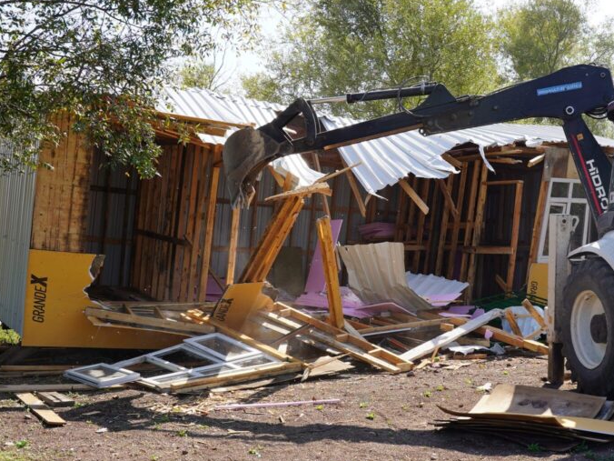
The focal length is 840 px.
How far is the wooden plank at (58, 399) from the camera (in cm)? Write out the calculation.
Opposite edges: (40, 398), (73, 398)
True size ≈ 34.9 cm
Size in the image = 73 − 40 = 33 px
Distance from the camera = focal length × true size ÷ size in the image = 840 × 34.9 ÷ 33 = 888.4 cm
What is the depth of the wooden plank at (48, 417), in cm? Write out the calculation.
Opposite edges: (30, 410), (66, 424)
True size ≈ 36.8 cm
Size in the image = √((66 − 30)² + (424 − 410)²) = 39 px
Distance from the camera = focal length × true size ÷ size in the image = 840 × 36.8 ÷ 39 = 792.6 cm
